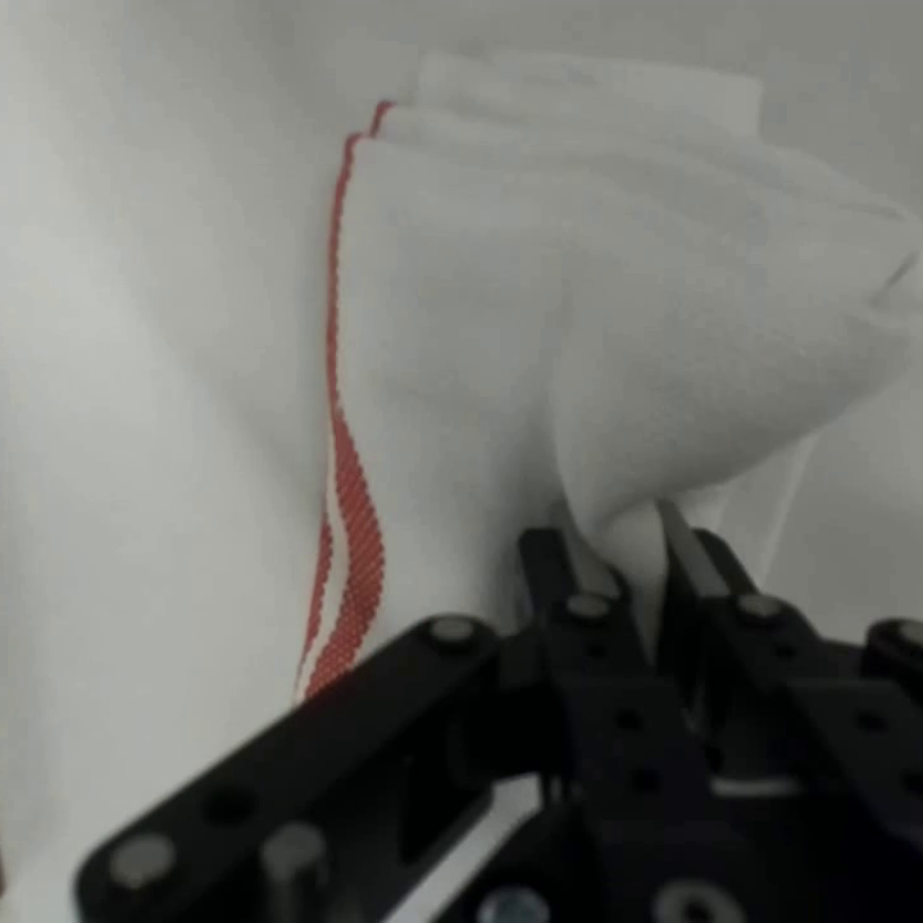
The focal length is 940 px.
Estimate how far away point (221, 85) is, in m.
0.182
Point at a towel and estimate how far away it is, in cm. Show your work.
Position in the image: (628, 292)
Edge pixels: (325, 367), (851, 406)
Size in the image = √((851 − 325)² + (406 − 367)²) = 527 px
Actual size ≈ 9.0 cm
Depth = focal length × actual size / size in the image = 940 × 9.0 / 527 = 16.1 cm
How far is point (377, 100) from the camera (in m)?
0.179
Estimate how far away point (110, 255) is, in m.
0.195
